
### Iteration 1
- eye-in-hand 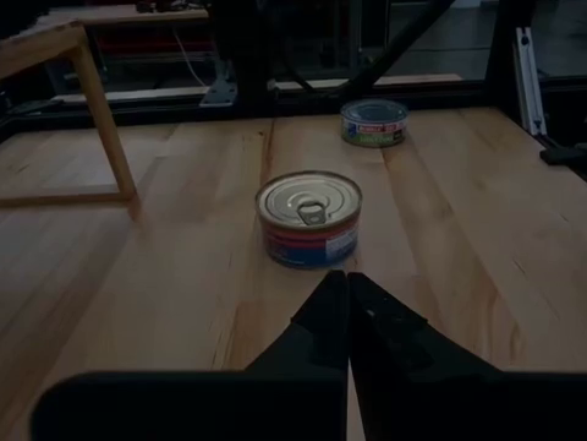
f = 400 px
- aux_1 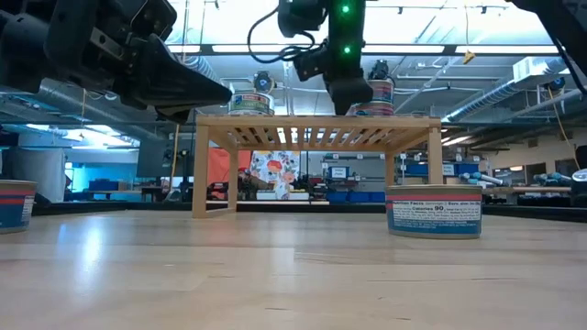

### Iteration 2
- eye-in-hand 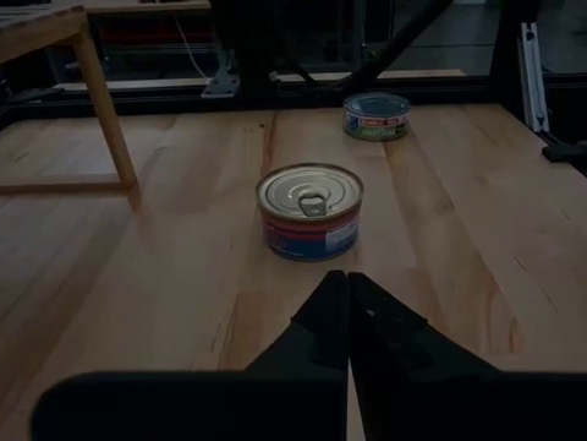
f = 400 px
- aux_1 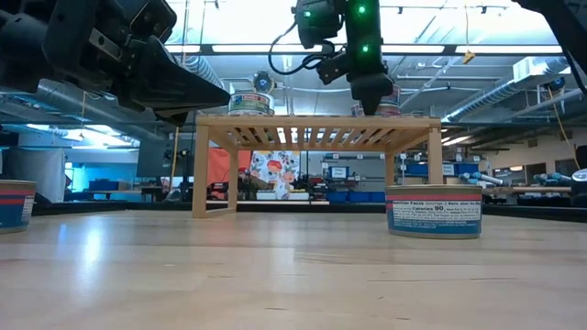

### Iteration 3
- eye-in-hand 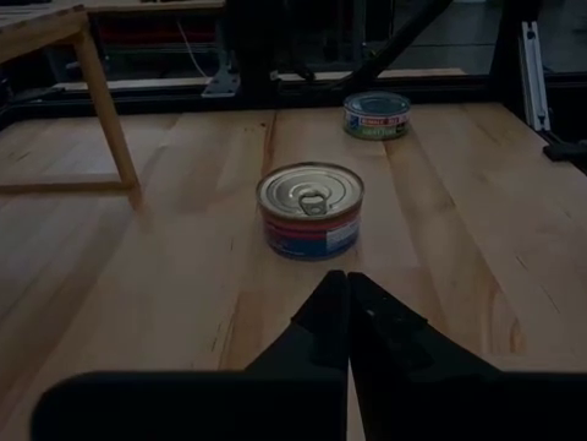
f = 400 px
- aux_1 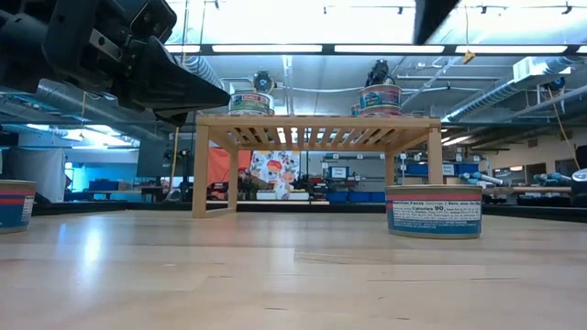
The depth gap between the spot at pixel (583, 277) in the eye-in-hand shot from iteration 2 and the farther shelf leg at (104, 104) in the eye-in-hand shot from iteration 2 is 0.099 meters.
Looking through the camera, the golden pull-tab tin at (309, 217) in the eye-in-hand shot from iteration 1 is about 0.294 meters away.
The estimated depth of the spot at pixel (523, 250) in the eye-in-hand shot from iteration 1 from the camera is 0.306 meters.
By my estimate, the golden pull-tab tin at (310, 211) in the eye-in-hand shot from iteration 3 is 0.291 meters from the camera.
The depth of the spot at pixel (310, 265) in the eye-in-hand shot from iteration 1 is 0.307 meters.
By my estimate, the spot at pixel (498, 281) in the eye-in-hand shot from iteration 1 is 0.280 meters from the camera.
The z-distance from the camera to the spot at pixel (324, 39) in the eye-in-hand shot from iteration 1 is 3.114 meters.
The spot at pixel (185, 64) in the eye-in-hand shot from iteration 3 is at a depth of 3.521 meters.
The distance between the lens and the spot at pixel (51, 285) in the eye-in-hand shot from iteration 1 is 0.318 meters.
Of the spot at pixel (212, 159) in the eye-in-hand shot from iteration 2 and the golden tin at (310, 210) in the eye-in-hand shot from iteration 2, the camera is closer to the golden tin at (310, 210) in the eye-in-hand shot from iteration 2.
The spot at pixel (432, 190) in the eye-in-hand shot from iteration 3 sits 0.381 meters from the camera.
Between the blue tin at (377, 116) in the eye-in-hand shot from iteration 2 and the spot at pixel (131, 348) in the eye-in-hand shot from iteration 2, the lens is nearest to the spot at pixel (131, 348) in the eye-in-hand shot from iteration 2.
